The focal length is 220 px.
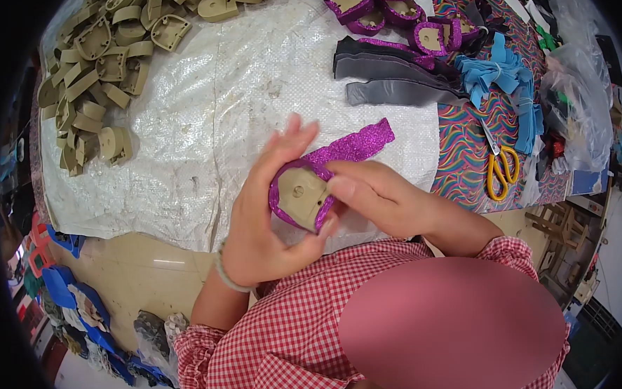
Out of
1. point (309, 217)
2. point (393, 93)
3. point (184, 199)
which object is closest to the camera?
point (309, 217)

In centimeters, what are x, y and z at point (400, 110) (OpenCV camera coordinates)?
(12.1, -11.6, 25.9)

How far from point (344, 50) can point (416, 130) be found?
14.4 cm

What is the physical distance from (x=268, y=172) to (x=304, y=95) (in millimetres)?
152

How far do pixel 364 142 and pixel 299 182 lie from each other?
0.471ft

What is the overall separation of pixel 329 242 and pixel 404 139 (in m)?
0.17

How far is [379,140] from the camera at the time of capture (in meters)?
0.27

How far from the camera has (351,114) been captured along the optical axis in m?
0.26

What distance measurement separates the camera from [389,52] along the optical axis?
8.39 inches

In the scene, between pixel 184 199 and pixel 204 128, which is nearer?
pixel 204 128

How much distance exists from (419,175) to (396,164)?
0.04 metres

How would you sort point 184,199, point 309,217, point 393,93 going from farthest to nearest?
1. point 184,199
2. point 393,93
3. point 309,217

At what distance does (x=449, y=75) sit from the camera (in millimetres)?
218

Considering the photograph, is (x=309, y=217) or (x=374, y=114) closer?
(x=309, y=217)

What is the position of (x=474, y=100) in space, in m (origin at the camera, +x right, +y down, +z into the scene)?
(0.260, -0.156, 0.246)

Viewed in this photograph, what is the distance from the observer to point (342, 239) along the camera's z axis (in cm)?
27.4

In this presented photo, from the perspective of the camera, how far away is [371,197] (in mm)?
164

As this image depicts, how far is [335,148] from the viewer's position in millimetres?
268

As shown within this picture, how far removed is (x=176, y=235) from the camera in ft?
0.89

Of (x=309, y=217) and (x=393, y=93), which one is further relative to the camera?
(x=393, y=93)

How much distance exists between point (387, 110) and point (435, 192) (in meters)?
0.15

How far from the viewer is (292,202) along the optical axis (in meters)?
0.16

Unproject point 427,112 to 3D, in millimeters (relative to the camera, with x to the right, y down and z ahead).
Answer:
(164, -118, 258)
